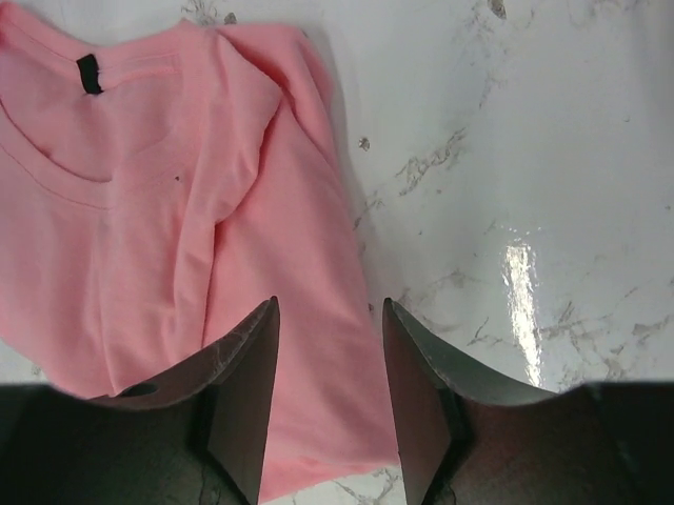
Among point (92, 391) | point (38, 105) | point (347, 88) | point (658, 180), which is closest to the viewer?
point (658, 180)

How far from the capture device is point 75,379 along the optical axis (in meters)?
0.227

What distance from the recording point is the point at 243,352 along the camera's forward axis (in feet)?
0.314

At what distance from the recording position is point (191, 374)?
0.273ft

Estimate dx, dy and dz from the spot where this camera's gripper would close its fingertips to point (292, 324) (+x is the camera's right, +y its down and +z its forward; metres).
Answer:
(-0.017, 0.011, 0.035)

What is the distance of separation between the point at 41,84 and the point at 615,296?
335 mm

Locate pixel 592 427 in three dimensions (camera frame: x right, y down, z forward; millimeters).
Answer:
(21, 14, 34)

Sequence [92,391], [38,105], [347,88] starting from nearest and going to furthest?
[347,88], [92,391], [38,105]

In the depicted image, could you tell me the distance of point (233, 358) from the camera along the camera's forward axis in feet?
0.305

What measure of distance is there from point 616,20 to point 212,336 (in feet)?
0.754

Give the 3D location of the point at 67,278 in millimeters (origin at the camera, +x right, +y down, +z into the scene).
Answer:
(-155, 14, 236)

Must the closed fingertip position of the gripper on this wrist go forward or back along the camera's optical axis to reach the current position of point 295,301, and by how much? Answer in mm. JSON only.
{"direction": "forward", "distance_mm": 36}

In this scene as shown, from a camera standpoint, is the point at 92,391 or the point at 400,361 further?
the point at 92,391

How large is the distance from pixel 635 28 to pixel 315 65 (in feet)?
0.428

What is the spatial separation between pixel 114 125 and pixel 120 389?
0.148 meters

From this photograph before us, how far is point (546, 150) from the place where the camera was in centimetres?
17.4

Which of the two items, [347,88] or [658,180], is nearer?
[658,180]

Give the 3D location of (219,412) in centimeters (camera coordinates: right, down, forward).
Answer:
(-2.0, 2.8, 7.3)

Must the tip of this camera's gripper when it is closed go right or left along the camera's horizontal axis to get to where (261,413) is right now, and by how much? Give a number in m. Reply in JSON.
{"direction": "left", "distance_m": 0.018}

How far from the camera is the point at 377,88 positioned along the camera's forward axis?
193mm

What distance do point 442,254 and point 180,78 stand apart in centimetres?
16.0

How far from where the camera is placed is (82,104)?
0.804 ft

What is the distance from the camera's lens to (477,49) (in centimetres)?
17.8

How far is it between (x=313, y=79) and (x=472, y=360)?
5.87 inches

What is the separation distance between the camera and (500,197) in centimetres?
18.2

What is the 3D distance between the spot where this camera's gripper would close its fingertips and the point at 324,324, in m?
0.034

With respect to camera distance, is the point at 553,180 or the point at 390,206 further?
the point at 390,206
